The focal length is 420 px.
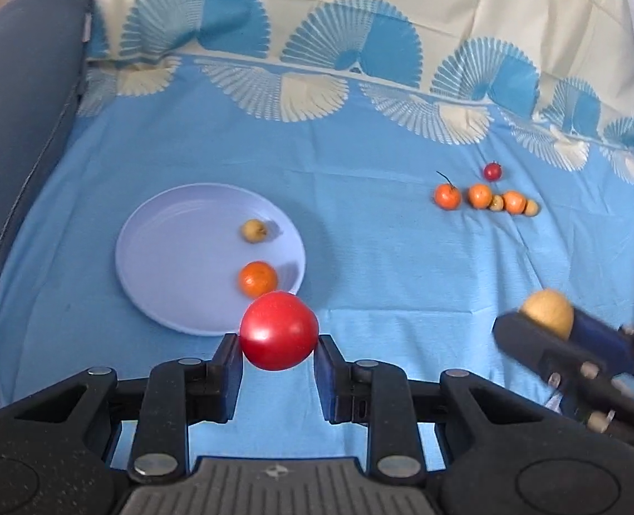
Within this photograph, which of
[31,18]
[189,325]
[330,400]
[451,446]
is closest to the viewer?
[451,446]

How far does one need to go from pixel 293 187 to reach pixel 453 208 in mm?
227

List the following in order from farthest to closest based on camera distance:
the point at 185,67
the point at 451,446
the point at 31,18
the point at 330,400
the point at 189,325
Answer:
the point at 185,67 > the point at 31,18 > the point at 189,325 > the point at 330,400 > the point at 451,446

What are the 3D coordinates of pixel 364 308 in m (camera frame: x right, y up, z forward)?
(0.050, -0.053, 0.435)

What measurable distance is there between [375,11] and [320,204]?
39.4 cm

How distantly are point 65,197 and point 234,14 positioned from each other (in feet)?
1.320

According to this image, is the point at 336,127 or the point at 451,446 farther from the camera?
the point at 336,127

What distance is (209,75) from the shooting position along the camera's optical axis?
0.595 meters

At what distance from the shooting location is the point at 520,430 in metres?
0.064

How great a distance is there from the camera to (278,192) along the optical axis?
20.15 inches

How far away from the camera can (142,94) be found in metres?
0.554

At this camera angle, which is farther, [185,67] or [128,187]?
[185,67]

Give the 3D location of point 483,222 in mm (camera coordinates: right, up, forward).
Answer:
(242, 49, 564)

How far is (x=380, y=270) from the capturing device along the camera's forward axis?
47.3 centimetres

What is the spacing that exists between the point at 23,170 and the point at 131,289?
0.674 feet

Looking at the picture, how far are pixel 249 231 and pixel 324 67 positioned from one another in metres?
0.406

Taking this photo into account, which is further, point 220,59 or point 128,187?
point 220,59

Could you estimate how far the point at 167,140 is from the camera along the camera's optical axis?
51.9 centimetres

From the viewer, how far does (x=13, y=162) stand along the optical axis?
35.2 cm

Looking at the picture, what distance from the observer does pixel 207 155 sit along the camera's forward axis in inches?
20.45

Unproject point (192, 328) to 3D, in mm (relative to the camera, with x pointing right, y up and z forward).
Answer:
(-115, -66, 369)

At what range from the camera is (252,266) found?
0.399m

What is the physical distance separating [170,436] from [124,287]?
1.067 feet
